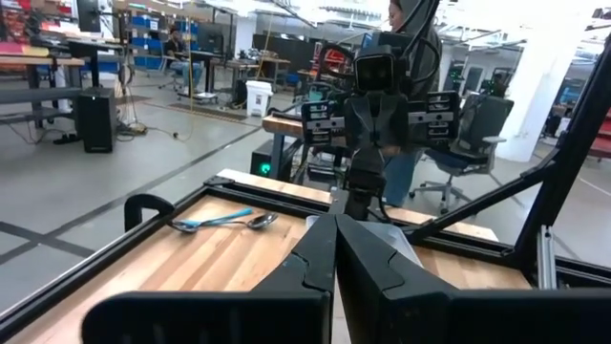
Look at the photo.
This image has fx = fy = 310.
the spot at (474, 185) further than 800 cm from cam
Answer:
no
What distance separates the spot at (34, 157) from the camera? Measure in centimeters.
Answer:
around 291.0 cm
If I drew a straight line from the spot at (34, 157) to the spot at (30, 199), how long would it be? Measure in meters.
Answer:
around 0.931 m
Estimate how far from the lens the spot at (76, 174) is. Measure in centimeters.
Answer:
around 272.8 cm
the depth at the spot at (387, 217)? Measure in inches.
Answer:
around 27.9 in
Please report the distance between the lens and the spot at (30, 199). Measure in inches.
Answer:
around 88.5 in
